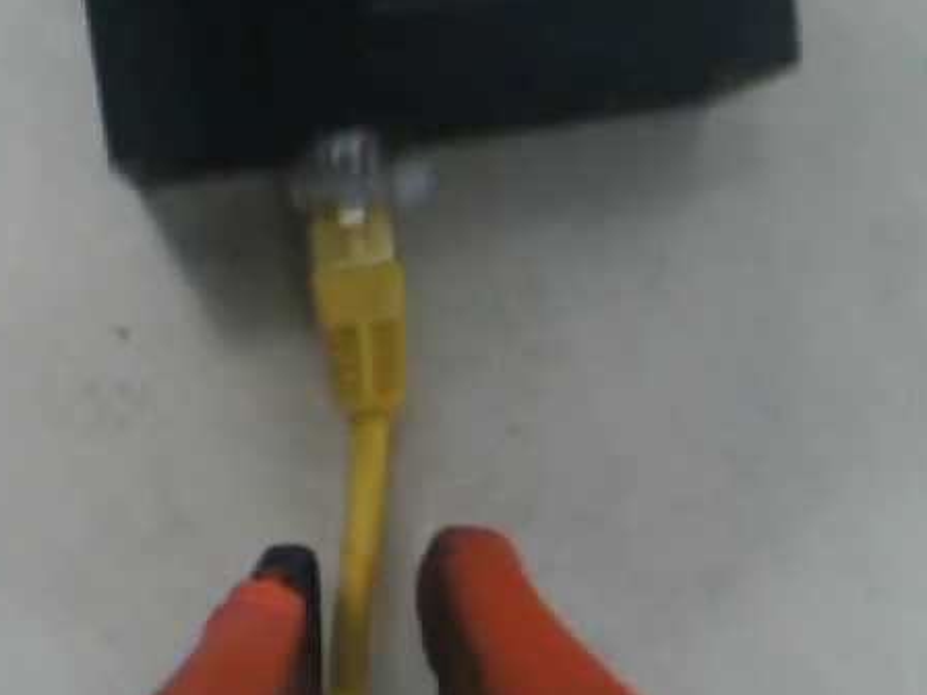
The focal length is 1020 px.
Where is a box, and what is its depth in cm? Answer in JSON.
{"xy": [435, 17], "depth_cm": 12.1}
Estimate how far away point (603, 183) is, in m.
0.15
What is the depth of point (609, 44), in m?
0.13
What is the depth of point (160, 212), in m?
0.14
